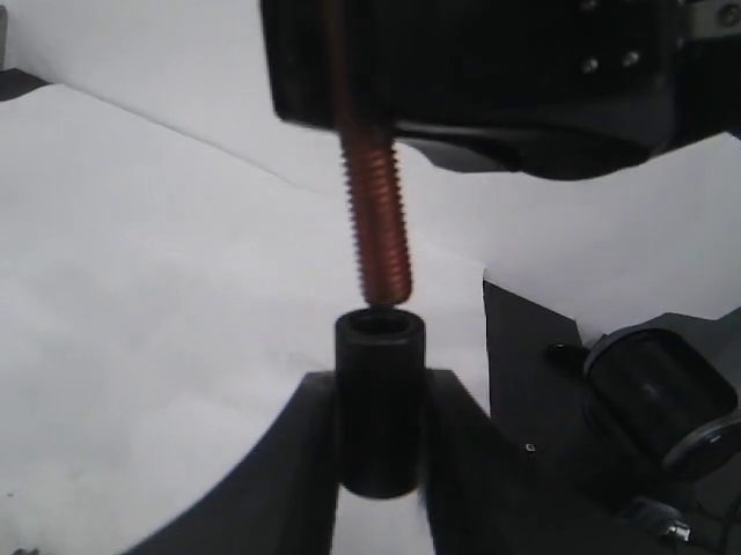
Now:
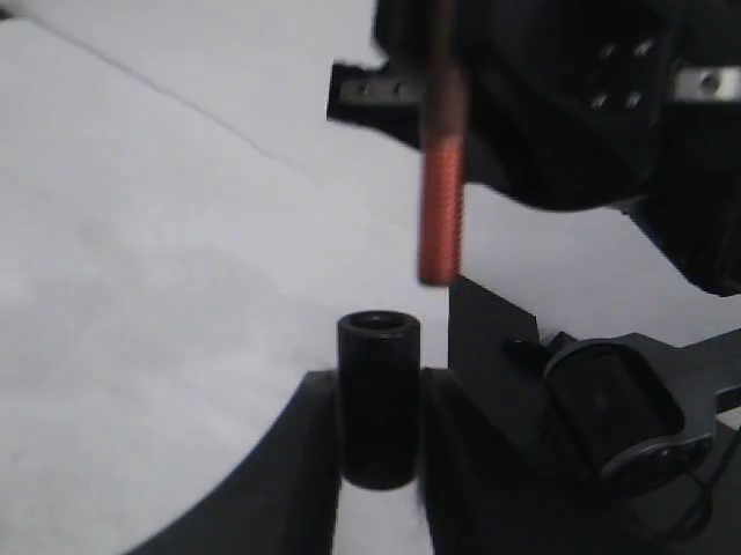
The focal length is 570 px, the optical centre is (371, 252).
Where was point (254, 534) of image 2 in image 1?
on the gripper
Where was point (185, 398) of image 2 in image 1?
[232, 419]
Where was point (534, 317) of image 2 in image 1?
[573, 321]
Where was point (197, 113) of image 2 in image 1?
[223, 155]
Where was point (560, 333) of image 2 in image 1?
[603, 336]
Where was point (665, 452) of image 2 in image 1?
[719, 434]
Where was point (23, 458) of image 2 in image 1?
[82, 485]
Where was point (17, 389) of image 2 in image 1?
[72, 420]
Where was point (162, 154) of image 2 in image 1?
[193, 194]
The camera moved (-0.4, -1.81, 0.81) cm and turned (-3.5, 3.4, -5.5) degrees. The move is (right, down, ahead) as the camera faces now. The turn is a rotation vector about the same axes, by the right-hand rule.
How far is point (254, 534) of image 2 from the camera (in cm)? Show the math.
Match in image 1: it moves with the camera, so can't triangulate
Depth by eye ≈ 6.4 cm
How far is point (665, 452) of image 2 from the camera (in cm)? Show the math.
Match in image 1: (719, 434)
Lens distortion: small
With the camera's turn undone = (719, 434) rotated by (3.5, -3.4, 5.5) degrees = (652, 420)
Disparity in y = 420 − 452 = -32 px
Pixels from centre = 420 − 252 = 168 px
Depth = (focal length × move down − pixels from centre × move ahead) / disparity = (570 × (-1.81) − 168 × 0.81) / (-32) = (-1031.7 − 136.08) / (-32) = -1167.78 / (-32) = 36.5 cm
